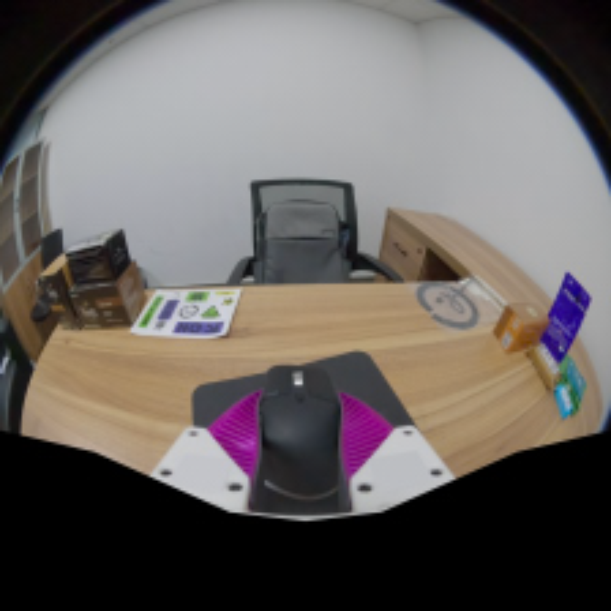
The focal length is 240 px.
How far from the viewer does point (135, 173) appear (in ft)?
3.641

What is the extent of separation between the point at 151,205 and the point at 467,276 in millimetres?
1809

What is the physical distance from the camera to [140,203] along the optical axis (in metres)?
1.251

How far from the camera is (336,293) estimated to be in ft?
1.578

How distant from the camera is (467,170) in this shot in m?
0.972

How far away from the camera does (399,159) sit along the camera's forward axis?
1.302 meters

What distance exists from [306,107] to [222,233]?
1.004m

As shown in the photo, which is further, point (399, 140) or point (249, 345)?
point (399, 140)

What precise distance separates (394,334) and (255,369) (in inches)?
9.26

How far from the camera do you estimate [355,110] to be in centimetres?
109.1

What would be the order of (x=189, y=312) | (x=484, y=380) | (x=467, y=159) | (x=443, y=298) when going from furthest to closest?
(x=467, y=159) > (x=443, y=298) > (x=189, y=312) > (x=484, y=380)

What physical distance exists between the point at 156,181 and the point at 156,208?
199 mm

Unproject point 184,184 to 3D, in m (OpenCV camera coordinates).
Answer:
(-0.789, -0.779, 1.255)

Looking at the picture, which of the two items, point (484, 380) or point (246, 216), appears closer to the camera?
point (484, 380)

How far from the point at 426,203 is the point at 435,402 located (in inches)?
65.23

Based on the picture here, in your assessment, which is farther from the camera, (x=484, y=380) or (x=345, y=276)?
(x=345, y=276)

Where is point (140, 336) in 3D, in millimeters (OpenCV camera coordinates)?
(-289, 57, 342)

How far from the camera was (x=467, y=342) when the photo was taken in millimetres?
371

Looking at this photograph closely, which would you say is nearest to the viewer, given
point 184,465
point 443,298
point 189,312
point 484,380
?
point 184,465

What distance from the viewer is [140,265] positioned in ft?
4.977

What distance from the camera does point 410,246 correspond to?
99.1 centimetres

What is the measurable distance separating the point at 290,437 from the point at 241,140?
1539mm

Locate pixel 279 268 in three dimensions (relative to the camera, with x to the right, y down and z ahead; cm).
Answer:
(-8.7, -11.9, 78.5)
